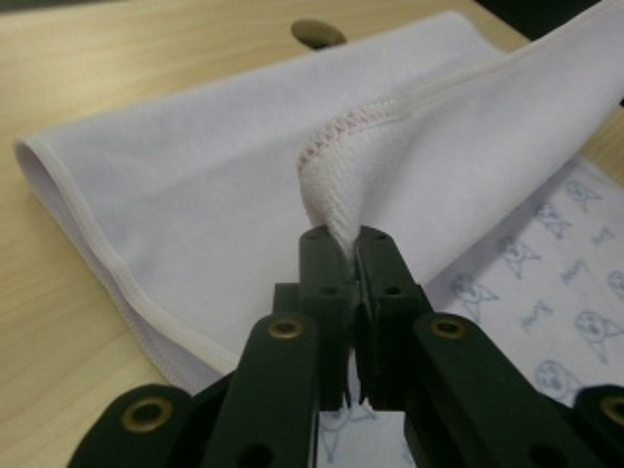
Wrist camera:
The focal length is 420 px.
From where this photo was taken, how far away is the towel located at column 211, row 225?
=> 21.1 cm
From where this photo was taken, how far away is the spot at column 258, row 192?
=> 23.0 cm
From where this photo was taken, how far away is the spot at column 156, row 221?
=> 20.1 cm
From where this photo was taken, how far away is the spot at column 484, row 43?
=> 39.8 cm
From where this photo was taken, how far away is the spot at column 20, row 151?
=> 19.7 cm
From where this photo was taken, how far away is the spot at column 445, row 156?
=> 17.8 cm
